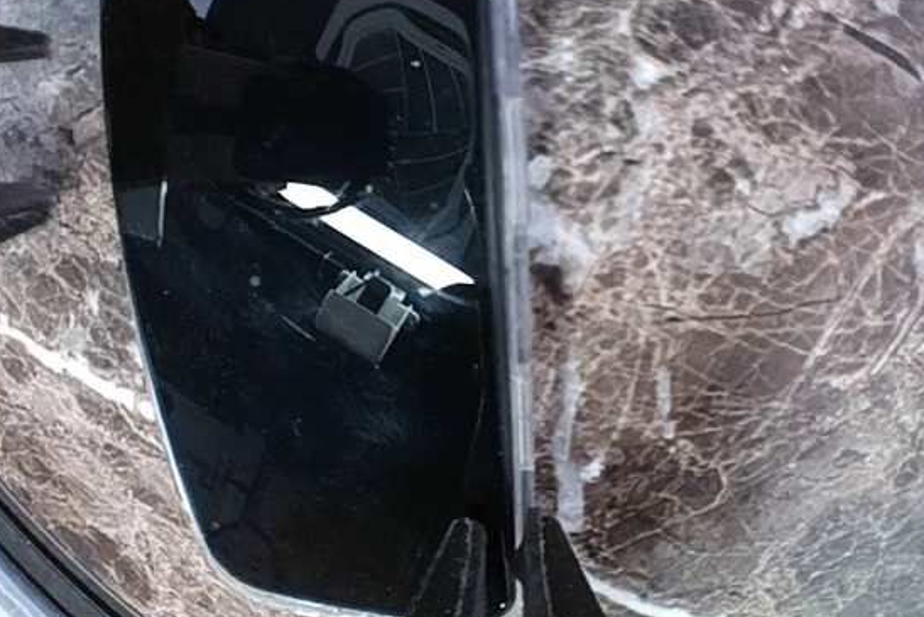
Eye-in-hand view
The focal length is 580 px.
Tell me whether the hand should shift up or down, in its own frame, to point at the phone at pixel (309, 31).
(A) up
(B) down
A
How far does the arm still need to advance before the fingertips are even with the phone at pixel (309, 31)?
2.7 cm
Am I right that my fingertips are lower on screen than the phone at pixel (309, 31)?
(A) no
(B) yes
B
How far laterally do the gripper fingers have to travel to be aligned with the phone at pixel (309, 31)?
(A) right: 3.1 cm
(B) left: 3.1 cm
B
